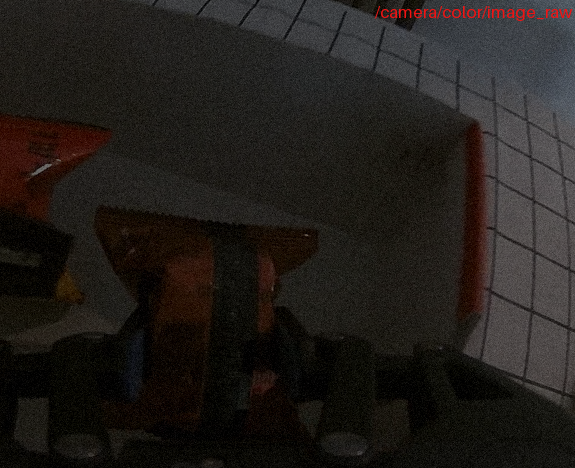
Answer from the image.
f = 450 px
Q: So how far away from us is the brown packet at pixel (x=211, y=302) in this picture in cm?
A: About 11.8 centimeters
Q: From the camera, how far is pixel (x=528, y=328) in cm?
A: About 24.8 centimeters
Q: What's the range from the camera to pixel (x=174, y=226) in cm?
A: About 13.3 centimeters
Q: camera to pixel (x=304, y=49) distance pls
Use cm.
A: About 16.3 centimeters
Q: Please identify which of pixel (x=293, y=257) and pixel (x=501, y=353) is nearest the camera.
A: Pixel (x=293, y=257)
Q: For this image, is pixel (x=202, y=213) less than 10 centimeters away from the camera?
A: Nope
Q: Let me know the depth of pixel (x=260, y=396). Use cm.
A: About 11.7 centimeters
